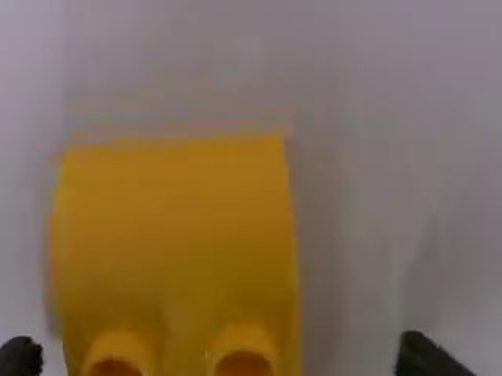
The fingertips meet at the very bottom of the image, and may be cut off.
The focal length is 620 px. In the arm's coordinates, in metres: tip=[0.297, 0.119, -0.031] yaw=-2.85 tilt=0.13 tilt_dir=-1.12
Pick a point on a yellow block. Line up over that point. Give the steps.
Yellow block: pixel (179, 249)
Where the gripper would land: (219, 370)
Gap right in the picture ≈ -0.004 m
Gap up in the picture ≈ 0.028 m
Picture right, in the arm's axes = (cos(yaw), sin(yaw)) = (cos(-2.85), sin(-2.85)) = (-0.958, -0.287)
Picture up, in the arm's axes = (-sin(yaw), cos(yaw)) = (0.287, -0.958)
Move = gap right * picture right + gap up * picture up = -0.004 * (-0.958, -0.287) + 0.028 * (0.287, -0.958) = (0.012, -0.026) m
Goal = tip + move = (0.297, 0.119) + (0.012, -0.026) = (0.309, 0.093) m
Length of the move = sqrt(0.012^2 + (-0.026)^2) = 0.029 m
Lined up before moving (within 0.02 m)? 0.029 >= 0.02, so no
